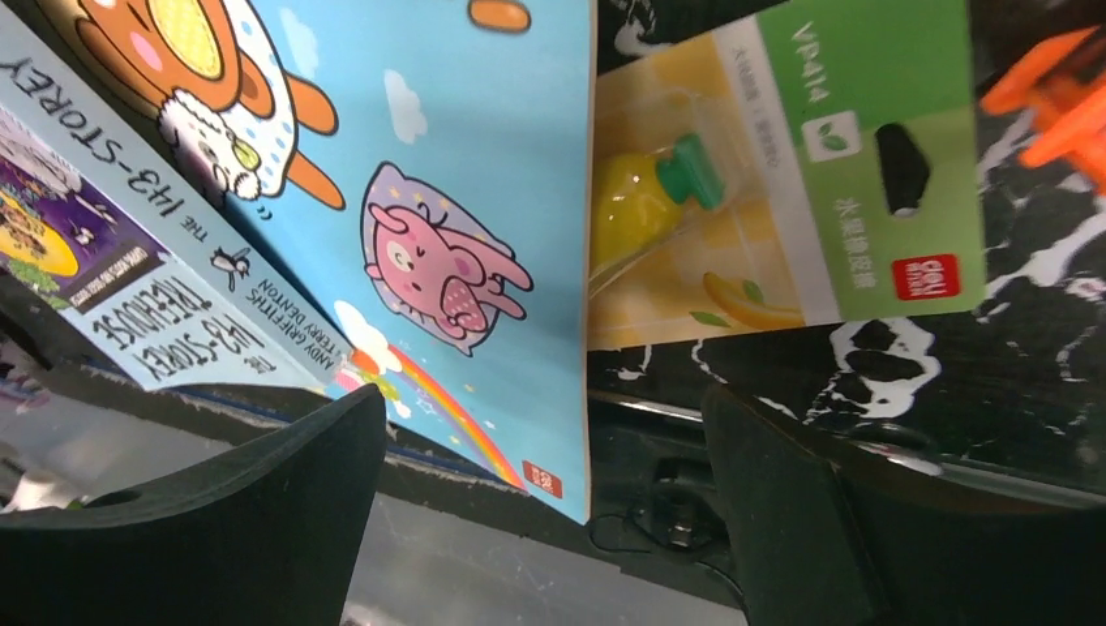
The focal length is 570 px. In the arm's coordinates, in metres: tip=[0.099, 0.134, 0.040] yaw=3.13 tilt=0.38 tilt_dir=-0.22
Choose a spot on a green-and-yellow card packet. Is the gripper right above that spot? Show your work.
Green-and-yellow card packet: at (809, 171)
Spot straight below the gripper: (534, 365)
Error right in the image ≈ 0.051 m
Error up in the image ≈ 0.060 m
Image right, in the arm's axes = (cos(yaw), sin(yaw)) = (cos(3.13), sin(3.13)) = (-1.000, 0.012)
Image up, in the arm's axes = (-sin(yaw), cos(yaw)) = (-0.012, -1.000)
Move = error right × image right + error up × image up = 0.051 × (-1.000, 0.012) + 0.060 × (-0.012, -1.000) = (-0.052, -0.059) m
Target = tip + move = (0.099, 0.134) + (-0.052, -0.059) = (0.047, 0.075) m
Distance to move = √((-0.052)² + (-0.059)²) = 0.079 m
Lined up (within 0.02 m)? 0.079 ≥ 0.02, so no
